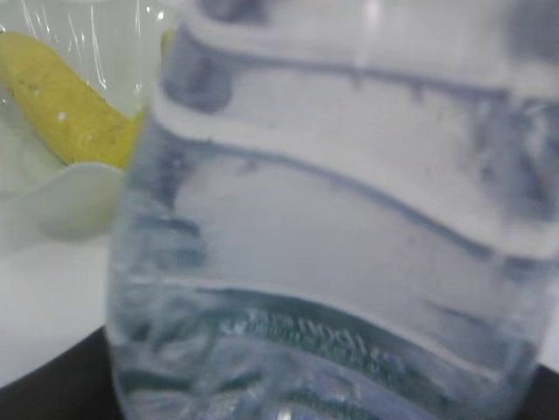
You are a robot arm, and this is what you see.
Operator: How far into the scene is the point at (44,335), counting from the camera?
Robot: 17.1 centimetres
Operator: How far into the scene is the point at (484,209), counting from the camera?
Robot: 24.4 centimetres
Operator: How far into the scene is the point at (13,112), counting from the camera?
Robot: 27.0 centimetres
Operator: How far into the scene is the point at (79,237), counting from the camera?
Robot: 21.0 centimetres
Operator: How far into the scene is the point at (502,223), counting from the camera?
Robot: 24.0 centimetres
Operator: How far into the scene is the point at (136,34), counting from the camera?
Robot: 32.0 centimetres
